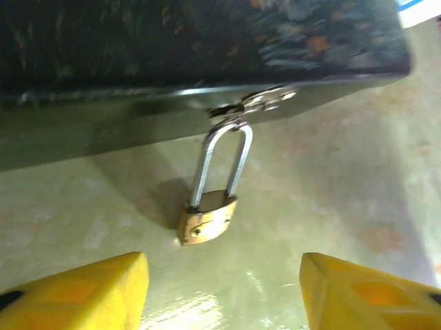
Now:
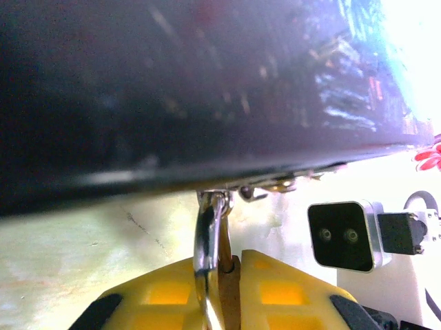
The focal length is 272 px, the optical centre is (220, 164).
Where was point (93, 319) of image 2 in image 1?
on the gripper
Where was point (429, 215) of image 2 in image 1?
out of view
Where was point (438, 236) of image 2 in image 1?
out of view
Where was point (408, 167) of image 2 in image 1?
out of view
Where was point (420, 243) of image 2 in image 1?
out of view
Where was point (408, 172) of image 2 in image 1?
out of view
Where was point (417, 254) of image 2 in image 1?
out of view
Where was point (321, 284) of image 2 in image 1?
on the gripper
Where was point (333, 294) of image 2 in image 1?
on the gripper
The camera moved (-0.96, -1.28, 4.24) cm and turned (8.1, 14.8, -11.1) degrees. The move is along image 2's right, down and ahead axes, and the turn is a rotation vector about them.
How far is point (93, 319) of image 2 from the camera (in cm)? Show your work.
Match in image 1: it moves with the camera, so can't triangulate
Depth by eye: about 5.5 cm
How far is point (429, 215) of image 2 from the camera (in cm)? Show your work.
Match in image 1: out of view, so can't triangulate
Depth by eye: about 16.0 cm
